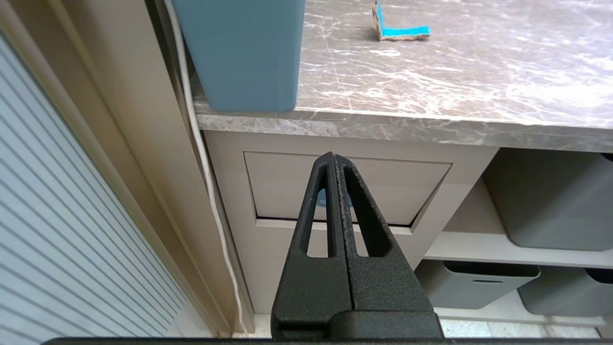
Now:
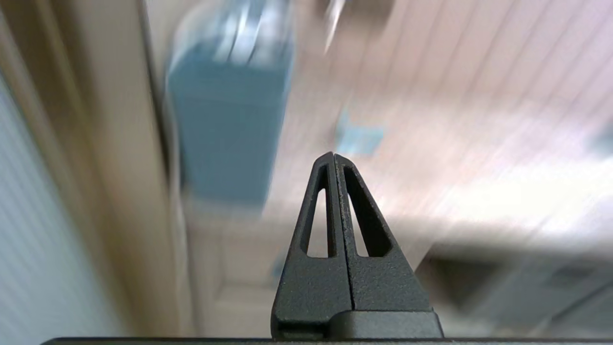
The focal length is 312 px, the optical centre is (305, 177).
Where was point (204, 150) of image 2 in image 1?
[211, 33]
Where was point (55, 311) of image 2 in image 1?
[84, 233]
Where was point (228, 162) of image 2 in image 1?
[243, 49]
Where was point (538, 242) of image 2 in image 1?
out of view
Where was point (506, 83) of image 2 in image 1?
out of view
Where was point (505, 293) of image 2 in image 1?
[576, 212]
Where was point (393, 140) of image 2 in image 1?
[445, 32]
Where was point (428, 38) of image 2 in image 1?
out of view
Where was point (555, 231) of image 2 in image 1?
out of view
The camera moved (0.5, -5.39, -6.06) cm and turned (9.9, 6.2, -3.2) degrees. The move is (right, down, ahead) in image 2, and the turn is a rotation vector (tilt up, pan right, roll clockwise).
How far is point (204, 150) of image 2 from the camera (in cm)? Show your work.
In image 1: (211, 33)
Lens distortion: small
Without the rotation = (211, 33) rotated by (-9.9, -6.2, 3.2) degrees = (187, 85)
Shift in y = 85 − 150 = -65 px
Pixels from centre = 85 − 177 = -92 px
Depth = (focal length × move down − pixels from centre × move ahead) / shift = (312 × (-5.39) − (-92) × (-6.06)) / (-65) = (-1681.68 − 557.52) / (-65) = -2239.2 / (-65) = 34.4 cm
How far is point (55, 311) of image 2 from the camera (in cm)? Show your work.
In image 1: (84, 233)
Lens distortion: small
Without the rotation = (84, 233) rotated by (-9.9, -6.2, 3.2) degrees = (11, 284)
Shift in x = 11 − 55 = -44 px
Pixels from centre = 11 − 305 = -294 px
Depth = (focal length × move right − pixels from centre × move ahead) / shift = (312 × 0.5 − (-294) × (-6.06)) / (-44) = (156 − 1781.64) / (-44) = -1625.64 / (-44) = 36.9 cm
